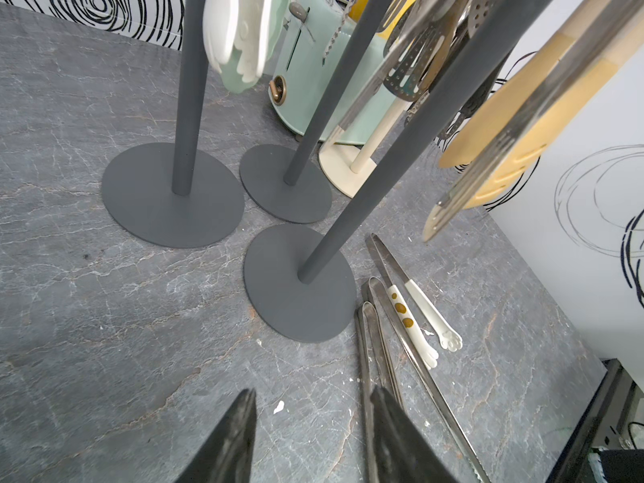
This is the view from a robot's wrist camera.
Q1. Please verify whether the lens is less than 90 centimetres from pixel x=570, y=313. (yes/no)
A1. Yes.

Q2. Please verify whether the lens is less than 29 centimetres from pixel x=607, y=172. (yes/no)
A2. No.

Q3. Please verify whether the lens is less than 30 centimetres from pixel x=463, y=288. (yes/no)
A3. No.

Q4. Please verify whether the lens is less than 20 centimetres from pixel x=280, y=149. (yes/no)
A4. No.

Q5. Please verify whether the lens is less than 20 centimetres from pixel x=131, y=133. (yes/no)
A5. No.

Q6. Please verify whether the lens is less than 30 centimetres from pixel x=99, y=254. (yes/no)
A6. Yes.

